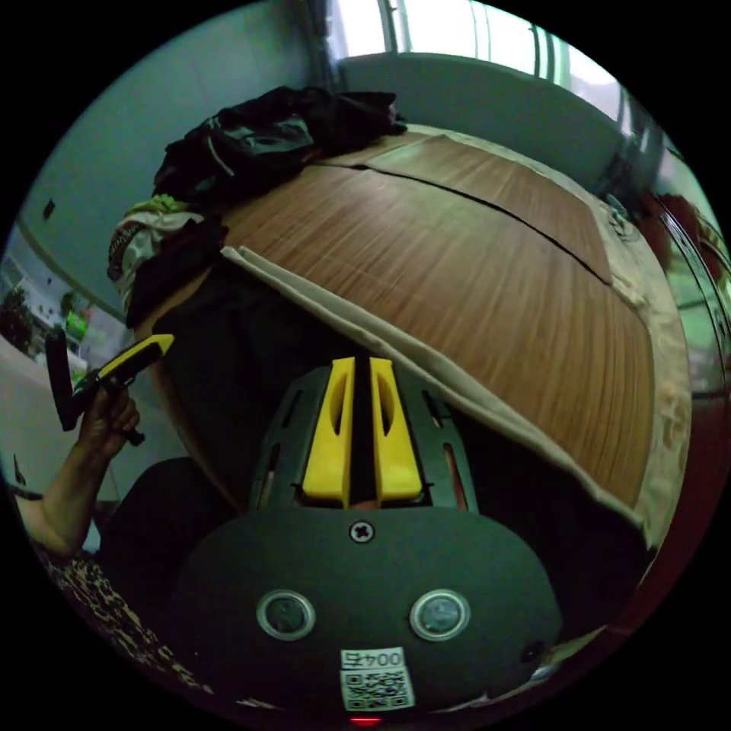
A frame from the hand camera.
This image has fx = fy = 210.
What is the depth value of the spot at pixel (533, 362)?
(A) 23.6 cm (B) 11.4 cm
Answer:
(A)
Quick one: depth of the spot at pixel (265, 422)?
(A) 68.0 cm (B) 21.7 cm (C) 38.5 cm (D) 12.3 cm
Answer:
(B)
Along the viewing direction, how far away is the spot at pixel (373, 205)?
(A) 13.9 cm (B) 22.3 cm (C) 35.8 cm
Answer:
(C)
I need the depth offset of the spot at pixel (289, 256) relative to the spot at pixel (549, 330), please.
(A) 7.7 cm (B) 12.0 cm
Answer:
(A)
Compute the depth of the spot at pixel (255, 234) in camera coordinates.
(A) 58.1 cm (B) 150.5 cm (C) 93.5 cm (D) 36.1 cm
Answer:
(D)
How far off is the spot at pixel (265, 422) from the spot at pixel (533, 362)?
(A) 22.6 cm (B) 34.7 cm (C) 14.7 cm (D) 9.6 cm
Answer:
(B)
